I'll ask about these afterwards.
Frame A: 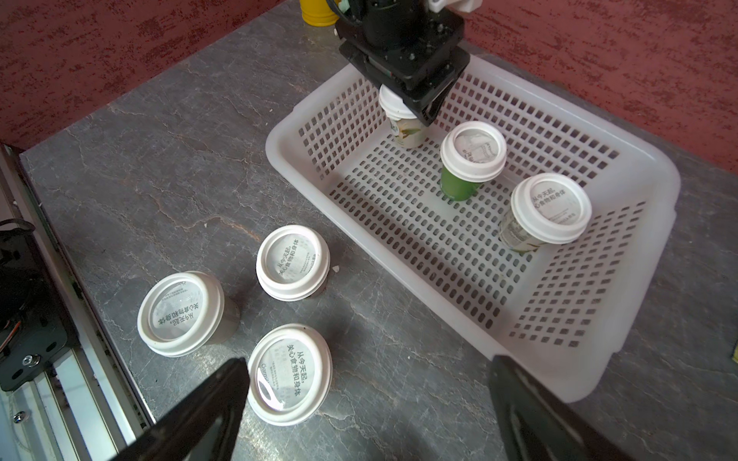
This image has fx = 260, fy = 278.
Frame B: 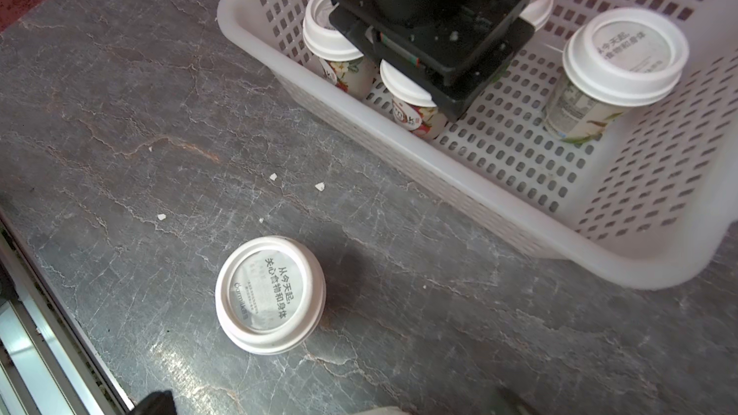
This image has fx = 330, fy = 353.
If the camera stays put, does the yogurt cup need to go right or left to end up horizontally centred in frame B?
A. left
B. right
A
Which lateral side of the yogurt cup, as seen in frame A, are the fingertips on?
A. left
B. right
A
